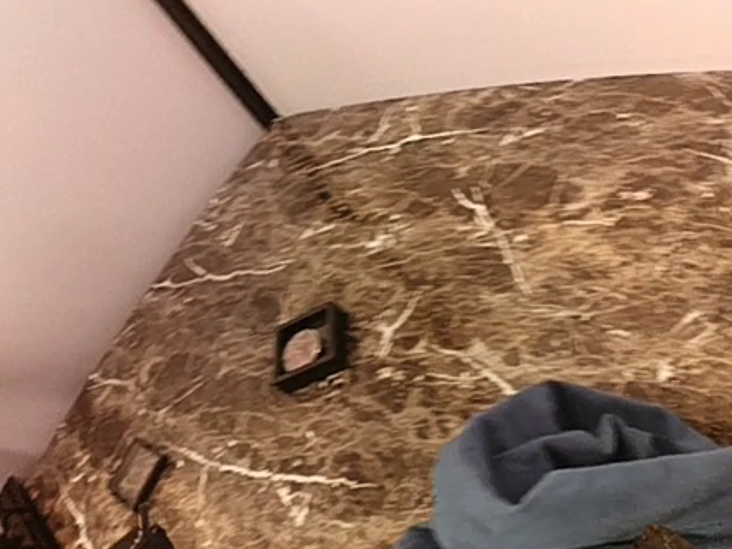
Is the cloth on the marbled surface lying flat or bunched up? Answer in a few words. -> Bunched up
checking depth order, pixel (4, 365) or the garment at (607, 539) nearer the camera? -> Looking at pixel (4, 365) and the garment at (607, 539), the camera sits closer to the garment at (607, 539).
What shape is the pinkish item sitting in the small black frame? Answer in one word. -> Round
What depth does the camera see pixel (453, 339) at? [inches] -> Pixel (453, 339) is at a depth of 18.1 in.
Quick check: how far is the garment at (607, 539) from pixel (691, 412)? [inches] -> The distance separating the garment at (607, 539) and pixel (691, 412) is roughly 5.9 in.
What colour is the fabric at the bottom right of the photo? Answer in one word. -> Blue
